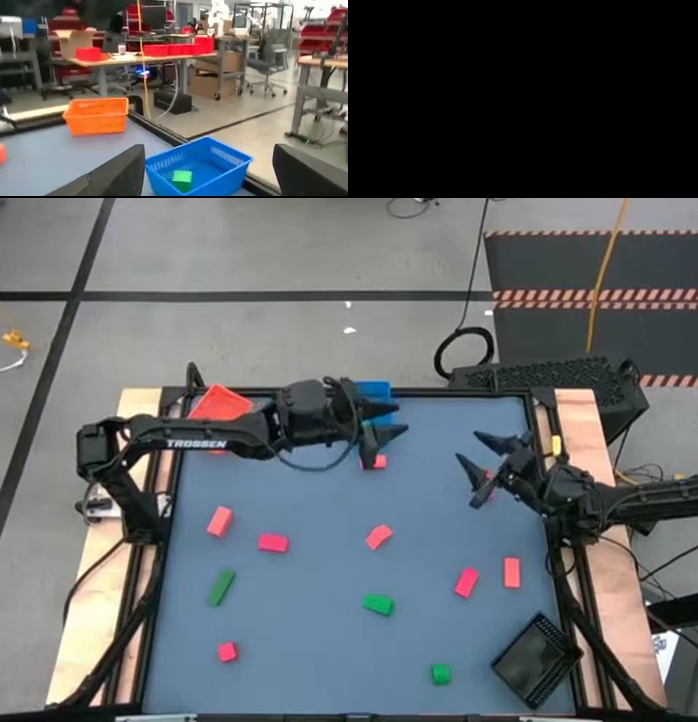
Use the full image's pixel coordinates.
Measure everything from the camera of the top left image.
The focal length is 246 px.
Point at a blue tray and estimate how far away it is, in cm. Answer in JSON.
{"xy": [199, 172], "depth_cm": 44.8}
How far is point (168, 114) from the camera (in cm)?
321.4
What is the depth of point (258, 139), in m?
2.540
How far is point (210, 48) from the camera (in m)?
3.199
